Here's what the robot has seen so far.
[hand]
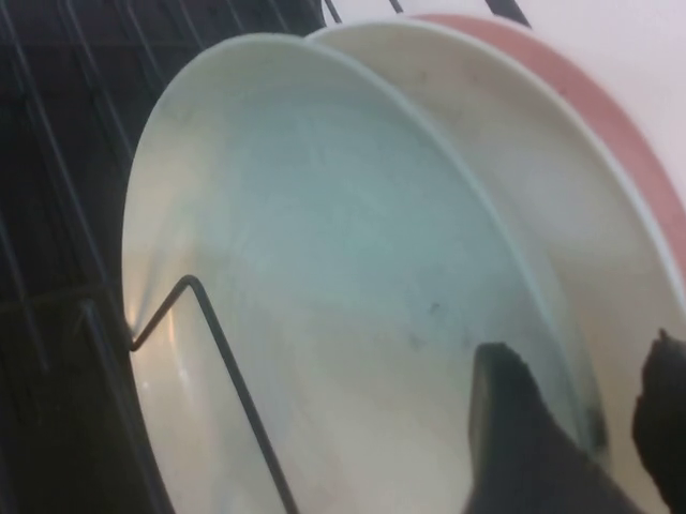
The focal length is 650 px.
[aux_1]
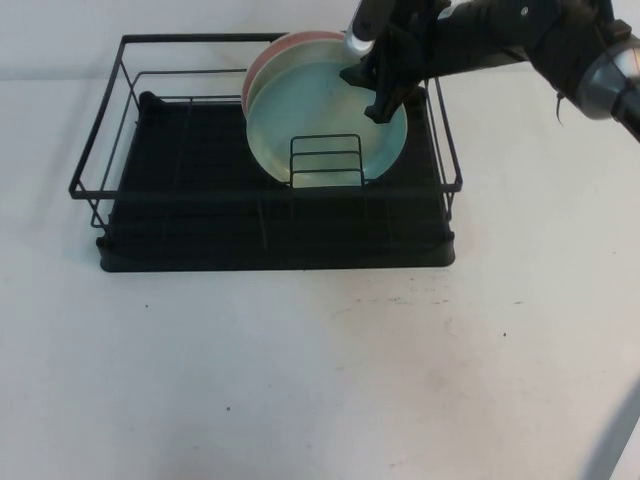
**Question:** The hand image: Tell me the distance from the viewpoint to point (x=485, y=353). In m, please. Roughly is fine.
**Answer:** 0.11 metres.

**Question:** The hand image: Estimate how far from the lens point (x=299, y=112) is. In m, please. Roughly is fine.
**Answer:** 0.16 metres.

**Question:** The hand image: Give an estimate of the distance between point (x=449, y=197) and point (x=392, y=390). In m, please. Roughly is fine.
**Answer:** 0.05 metres.

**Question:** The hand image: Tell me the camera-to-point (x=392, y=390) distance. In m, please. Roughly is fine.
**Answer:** 0.16 metres.

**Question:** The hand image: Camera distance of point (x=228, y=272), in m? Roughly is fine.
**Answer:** 0.21 metres.

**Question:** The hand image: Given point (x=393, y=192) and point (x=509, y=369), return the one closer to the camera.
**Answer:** Point (x=509, y=369).

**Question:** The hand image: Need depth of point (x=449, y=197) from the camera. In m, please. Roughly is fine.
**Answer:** 0.14 metres.

